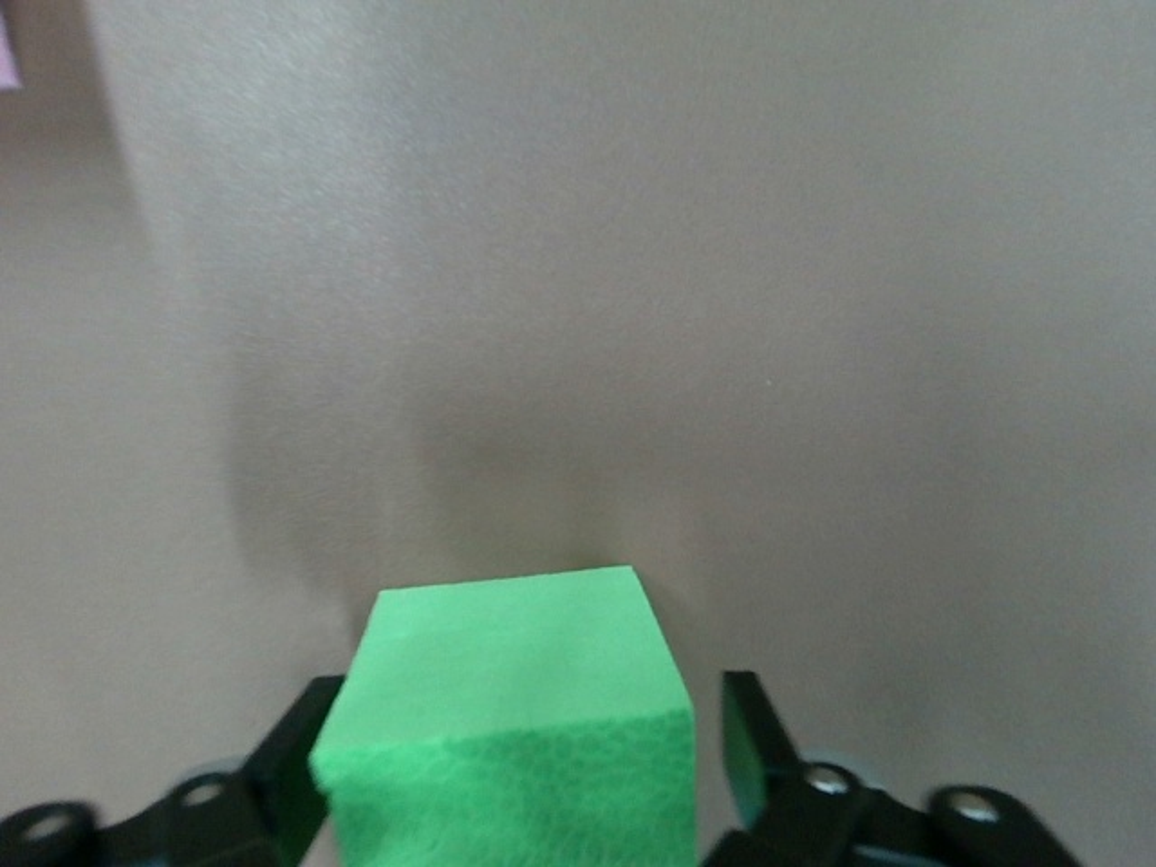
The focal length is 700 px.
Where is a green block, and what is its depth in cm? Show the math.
Location: (512, 721)
Opposite edges: (329, 717), (690, 717)
Apparent size = 690 − 329 = 361 px
Real size ≈ 5.7 cm
Distance from the camera = focal length × real size ÷ apparent size = 700 × 5.7 ÷ 361 = 11.1 cm
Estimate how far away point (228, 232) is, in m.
0.146
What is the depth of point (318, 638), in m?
0.164
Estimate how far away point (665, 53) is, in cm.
14.6
